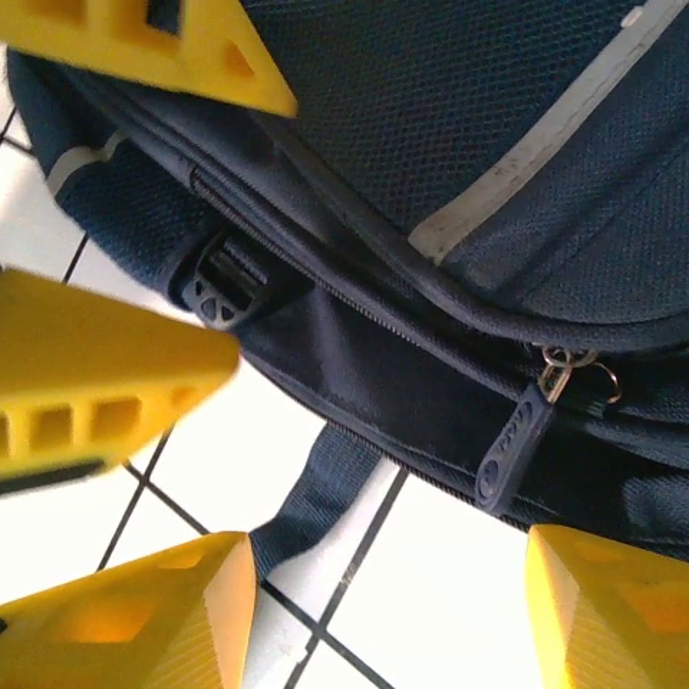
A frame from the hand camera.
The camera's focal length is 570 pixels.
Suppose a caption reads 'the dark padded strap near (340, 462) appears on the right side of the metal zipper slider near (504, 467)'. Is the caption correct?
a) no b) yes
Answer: a) no
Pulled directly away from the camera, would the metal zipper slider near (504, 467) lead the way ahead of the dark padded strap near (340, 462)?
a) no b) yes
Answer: a) no
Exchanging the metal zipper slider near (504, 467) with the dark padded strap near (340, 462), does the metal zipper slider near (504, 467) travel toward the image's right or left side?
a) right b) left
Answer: b) left
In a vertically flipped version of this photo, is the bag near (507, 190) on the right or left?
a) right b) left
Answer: a) right
